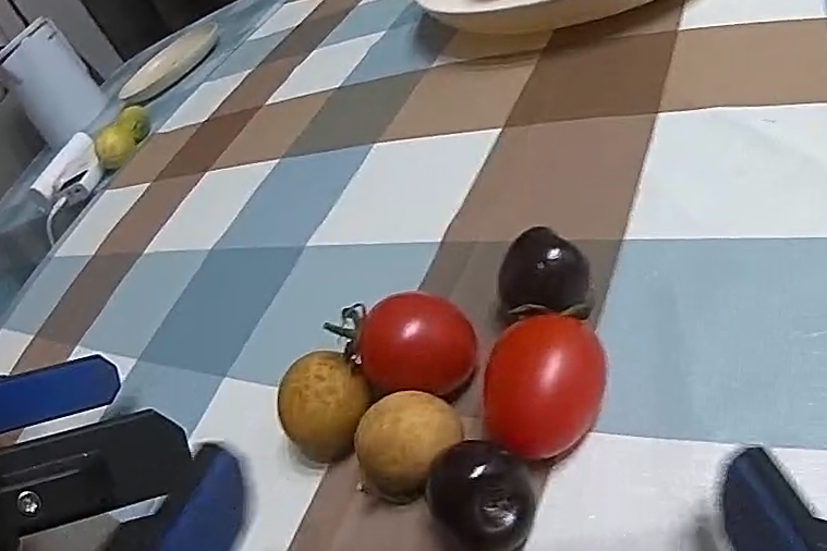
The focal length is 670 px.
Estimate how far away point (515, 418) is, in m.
0.14
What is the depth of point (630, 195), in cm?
21.0
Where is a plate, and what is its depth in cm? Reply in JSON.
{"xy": [187, 50], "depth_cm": 95.3}
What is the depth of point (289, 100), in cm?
39.0
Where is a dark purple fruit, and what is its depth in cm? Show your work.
Position in the image: (478, 488)
Endpoints: (433, 520), (530, 482)
Size in pixels = sqrt((530 - 433)**2 + (520 - 482)**2) = 104 px
Physical size ~ 2.3 cm
Depth = focal length * physical size / size in pixels = 670 * 2.3 / 104 = 14.8 cm
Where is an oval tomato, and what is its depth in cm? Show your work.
Position in the image: (545, 380)
Endpoints: (544, 314), (544, 457)
Size in pixels = 457 - 314 = 143 px
Physical size ~ 3.3 cm
Depth = focal length * physical size / size in pixels = 670 * 3.3 / 143 = 15.5 cm
